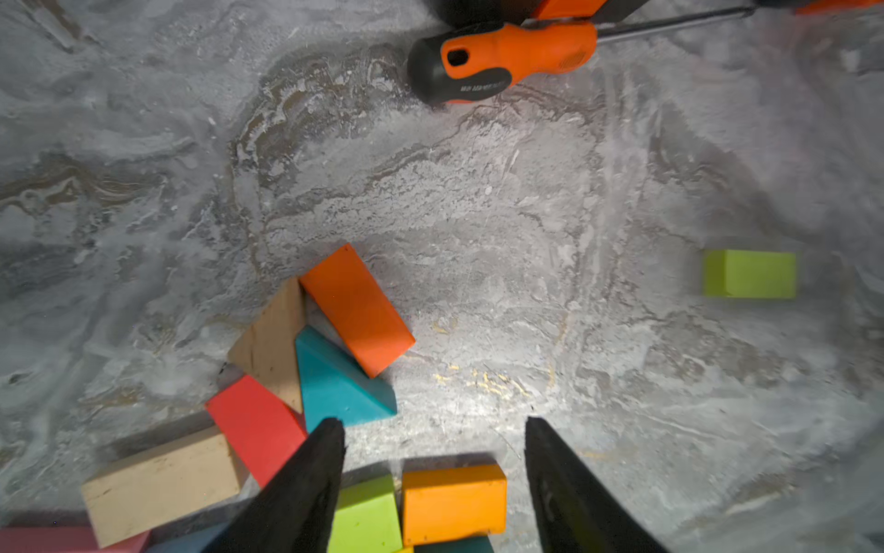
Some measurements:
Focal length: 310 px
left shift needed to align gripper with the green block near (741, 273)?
Nope

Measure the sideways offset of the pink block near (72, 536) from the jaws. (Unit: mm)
left 171

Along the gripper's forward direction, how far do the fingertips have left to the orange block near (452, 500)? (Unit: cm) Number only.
3.4

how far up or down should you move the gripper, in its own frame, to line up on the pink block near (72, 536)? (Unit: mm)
down 86

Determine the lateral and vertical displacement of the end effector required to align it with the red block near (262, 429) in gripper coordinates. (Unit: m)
left 0.084 / down 0.048

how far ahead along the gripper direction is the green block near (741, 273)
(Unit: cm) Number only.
11.3

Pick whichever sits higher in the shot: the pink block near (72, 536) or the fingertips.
The fingertips

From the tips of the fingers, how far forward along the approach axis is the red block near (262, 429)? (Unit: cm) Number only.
3.7

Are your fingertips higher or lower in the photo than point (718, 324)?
Lower

